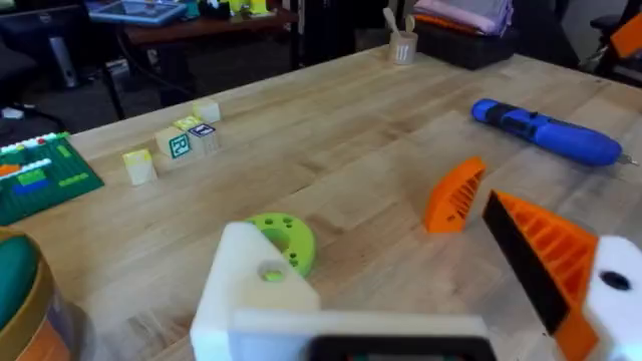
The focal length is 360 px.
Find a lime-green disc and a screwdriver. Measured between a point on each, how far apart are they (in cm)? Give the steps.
Lime-green disc: pixel (284, 229), depth ≈ 38.2 cm
Screwdriver: pixel (565, 138), depth ≈ 52.3 cm
Offset in the image plane ≈ 40.5 cm
Depth offset = 52.3 - 38.2 = 14.1 cm
Distance = √(offset in the image plane² + depth offset²) = √(40.5² + 14.1²) = 42.9 cm
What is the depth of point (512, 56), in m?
0.89
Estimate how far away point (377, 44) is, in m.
2.36
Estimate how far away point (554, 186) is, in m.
0.49
